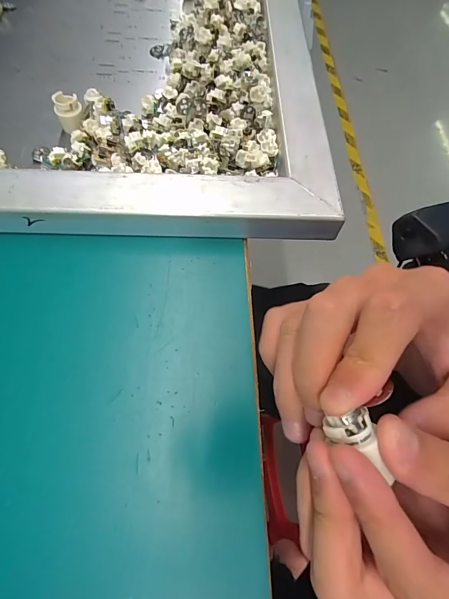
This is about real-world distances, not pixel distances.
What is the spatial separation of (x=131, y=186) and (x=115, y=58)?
20.1cm

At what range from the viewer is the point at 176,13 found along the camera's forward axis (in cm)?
39.0

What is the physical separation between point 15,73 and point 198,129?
0.195m

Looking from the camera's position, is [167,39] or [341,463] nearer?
[341,463]

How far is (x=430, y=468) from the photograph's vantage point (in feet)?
0.382

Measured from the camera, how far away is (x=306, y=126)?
0.271 metres

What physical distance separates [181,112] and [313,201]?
0.142 metres

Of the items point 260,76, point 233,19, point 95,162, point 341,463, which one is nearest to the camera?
point 341,463

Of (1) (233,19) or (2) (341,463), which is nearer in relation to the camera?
(2) (341,463)

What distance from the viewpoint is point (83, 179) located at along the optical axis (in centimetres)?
23.6

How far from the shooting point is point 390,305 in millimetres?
123

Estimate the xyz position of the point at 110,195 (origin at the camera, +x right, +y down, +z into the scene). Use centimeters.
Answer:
(-7.7, -7.0, 23.1)

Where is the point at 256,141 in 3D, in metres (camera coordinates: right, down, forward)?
(0.026, -0.130, 0.281)

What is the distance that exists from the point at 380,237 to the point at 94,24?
1057mm

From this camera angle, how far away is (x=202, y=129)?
284 millimetres

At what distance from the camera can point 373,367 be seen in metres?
0.122

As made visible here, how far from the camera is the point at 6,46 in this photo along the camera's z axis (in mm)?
340

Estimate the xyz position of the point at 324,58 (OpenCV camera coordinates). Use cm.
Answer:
(49.2, -119.0, 168.6)

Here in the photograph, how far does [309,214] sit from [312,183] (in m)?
0.028

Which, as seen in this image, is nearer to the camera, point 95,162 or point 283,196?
point 283,196

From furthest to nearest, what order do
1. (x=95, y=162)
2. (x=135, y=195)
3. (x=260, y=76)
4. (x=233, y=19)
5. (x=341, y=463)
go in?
(x=233, y=19) > (x=260, y=76) > (x=95, y=162) > (x=135, y=195) > (x=341, y=463)

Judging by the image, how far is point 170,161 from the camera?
259 millimetres

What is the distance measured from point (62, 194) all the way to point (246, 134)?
152 millimetres
